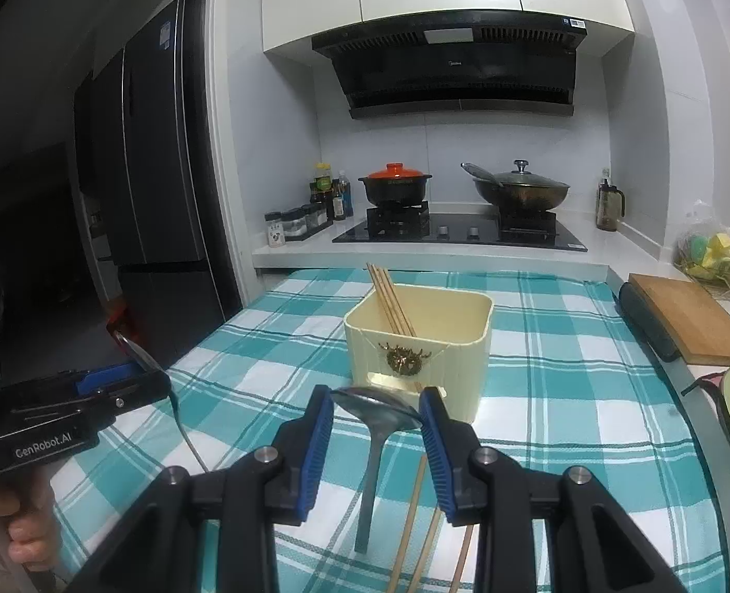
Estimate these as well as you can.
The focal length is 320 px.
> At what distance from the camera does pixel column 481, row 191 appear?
0.911 meters
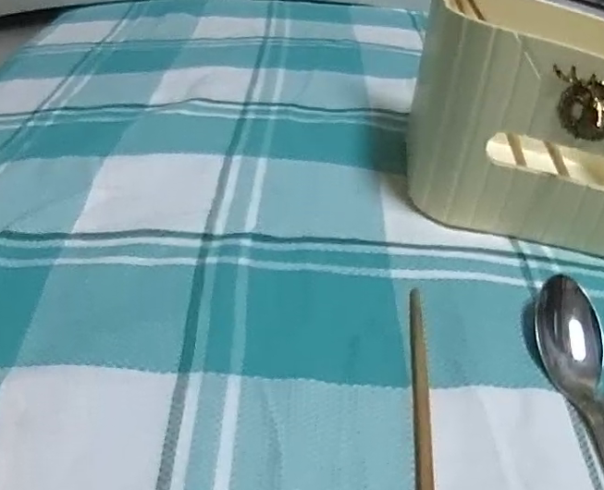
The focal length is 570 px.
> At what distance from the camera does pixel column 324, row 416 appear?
0.216 meters
